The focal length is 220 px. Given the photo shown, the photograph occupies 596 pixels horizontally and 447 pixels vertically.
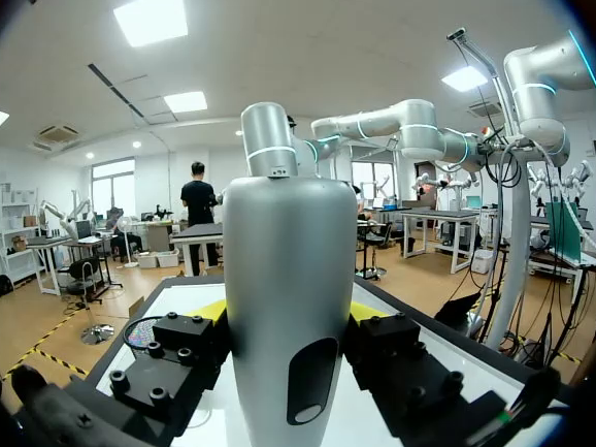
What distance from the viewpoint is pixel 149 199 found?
4565 millimetres

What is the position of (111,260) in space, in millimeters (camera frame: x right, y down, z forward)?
(-4102, 836, 3465)

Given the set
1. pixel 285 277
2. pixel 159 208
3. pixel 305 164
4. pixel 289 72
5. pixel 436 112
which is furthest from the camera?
pixel 159 208

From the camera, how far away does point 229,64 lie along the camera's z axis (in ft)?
6.410

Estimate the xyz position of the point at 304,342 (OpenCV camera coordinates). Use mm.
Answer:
(3, 45, 75)

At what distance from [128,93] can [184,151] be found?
9.451ft

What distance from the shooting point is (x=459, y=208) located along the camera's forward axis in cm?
300.1

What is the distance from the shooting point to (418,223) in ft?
17.435

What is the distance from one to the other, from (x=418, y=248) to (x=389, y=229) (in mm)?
1487

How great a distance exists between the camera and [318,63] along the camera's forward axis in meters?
2.121

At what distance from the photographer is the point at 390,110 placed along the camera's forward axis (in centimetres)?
59.0

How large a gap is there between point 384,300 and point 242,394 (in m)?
0.486

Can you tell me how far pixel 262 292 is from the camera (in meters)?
0.074

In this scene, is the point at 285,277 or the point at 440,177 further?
the point at 440,177

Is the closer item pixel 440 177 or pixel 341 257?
pixel 341 257

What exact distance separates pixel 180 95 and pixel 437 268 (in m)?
4.347

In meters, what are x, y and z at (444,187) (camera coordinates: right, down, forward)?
(2.280, -0.552, 2.788)

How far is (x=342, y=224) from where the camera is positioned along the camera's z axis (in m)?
0.080

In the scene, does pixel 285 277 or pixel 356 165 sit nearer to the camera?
pixel 285 277

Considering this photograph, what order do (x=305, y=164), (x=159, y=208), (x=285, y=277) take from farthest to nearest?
1. (x=159, y=208)
2. (x=305, y=164)
3. (x=285, y=277)

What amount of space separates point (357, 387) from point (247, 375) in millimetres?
238

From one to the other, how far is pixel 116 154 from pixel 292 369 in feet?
20.047

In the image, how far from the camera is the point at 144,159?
4445 millimetres
